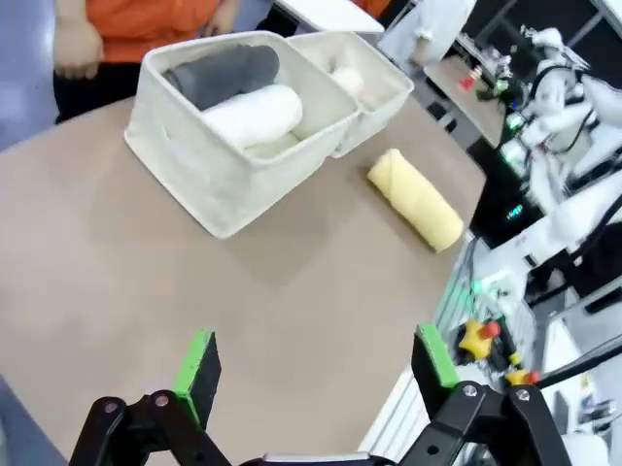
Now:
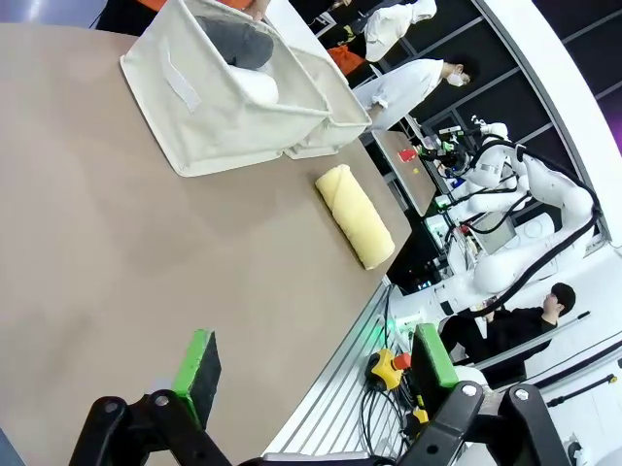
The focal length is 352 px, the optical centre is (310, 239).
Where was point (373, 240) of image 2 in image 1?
[438, 222]
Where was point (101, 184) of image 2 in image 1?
[146, 285]
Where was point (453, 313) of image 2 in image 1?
[537, 264]
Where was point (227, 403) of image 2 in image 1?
[306, 445]
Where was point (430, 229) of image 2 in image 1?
[507, 158]
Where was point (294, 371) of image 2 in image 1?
[369, 394]
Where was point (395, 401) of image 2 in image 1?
[486, 368]
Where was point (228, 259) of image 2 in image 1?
[287, 307]
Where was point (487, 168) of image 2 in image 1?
[547, 97]
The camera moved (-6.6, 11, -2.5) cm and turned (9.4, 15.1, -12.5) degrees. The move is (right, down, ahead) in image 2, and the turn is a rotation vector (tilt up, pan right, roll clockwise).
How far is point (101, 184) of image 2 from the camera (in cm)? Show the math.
In image 1: (146, 285)
Lens distortion: too large to triangulate
Estimated depth ≈ 31.7 cm
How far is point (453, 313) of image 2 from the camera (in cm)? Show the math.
In image 1: (537, 264)
Lens distortion: too large to triangulate
Estimated depth ≈ 99.1 cm
